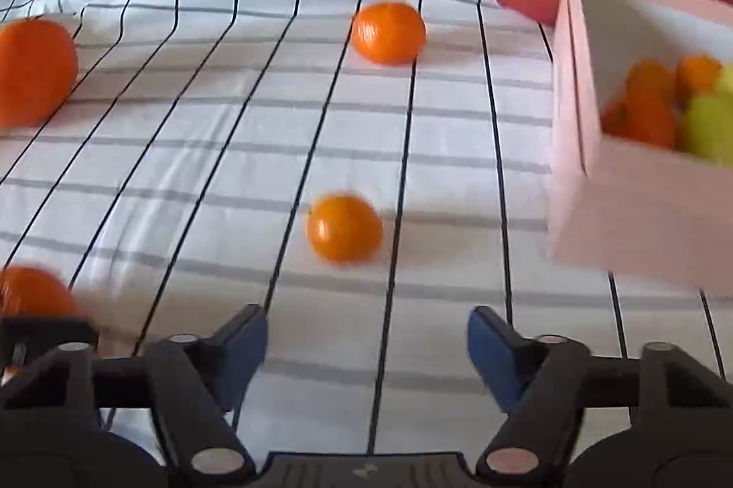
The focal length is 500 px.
If a short strip of tape had to go all the way around its width, which is it more likely to reach around, the large orange at <23, 71> or the small mandarin at <344, 226>?
the small mandarin

Should the robot plan a narrower path for the large orange at <23, 71> than for the small mandarin at <344, 226>?
no

When the wrist drifts right in the image from above the large orange at <23, 71>, is it going toward or away from the small mandarin at <344, 226>?
toward

To push the large orange at <23, 71> away from the small mandarin at <344, 226>, should I put my hand on the right or left side of the large orange at <23, 71>, as seen from the camera?
right

